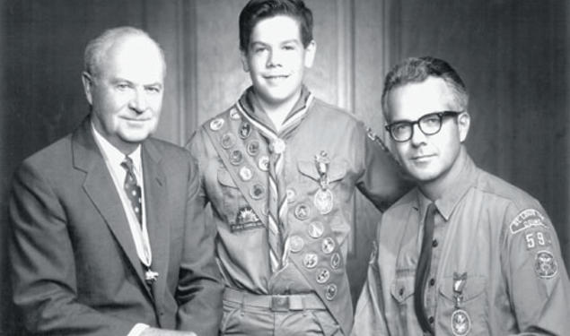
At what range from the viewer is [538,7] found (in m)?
3.19

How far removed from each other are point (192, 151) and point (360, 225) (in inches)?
34.7

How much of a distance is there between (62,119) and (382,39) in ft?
4.16

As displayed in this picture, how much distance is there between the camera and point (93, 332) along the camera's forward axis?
88.6 inches

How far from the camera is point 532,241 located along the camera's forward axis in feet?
7.44

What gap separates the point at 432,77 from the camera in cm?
250

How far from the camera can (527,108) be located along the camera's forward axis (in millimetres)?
3217

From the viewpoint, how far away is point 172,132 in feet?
11.0

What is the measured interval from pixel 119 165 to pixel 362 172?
0.82m

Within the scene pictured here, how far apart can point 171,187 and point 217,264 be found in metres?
0.32

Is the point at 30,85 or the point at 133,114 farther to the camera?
the point at 30,85

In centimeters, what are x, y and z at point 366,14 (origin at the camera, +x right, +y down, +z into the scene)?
(32, -61, 333)

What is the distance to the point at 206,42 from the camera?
3338 millimetres

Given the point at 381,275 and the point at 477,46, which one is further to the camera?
the point at 477,46

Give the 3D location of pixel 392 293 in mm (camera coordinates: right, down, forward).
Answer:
(320, 373, 2508)

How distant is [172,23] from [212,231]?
1056 millimetres

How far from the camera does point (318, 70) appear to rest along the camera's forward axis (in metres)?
3.34

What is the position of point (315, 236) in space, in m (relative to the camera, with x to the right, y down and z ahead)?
(0.10, 0.22, 2.68)

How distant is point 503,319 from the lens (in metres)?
2.32

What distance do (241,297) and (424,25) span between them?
1.36m

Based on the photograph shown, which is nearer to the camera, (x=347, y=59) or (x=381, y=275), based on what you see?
(x=381, y=275)
